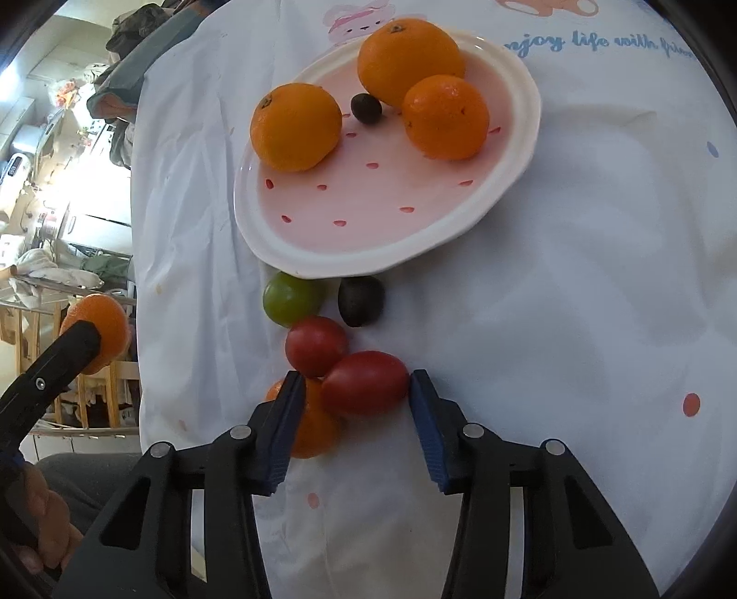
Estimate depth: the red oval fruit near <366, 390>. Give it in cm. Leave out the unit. 11.1
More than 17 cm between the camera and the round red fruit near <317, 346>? nope
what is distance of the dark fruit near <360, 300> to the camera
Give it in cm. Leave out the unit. 12.7
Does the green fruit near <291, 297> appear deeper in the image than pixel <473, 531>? yep
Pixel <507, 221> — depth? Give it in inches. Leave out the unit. 4.1
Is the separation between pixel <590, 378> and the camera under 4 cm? nope
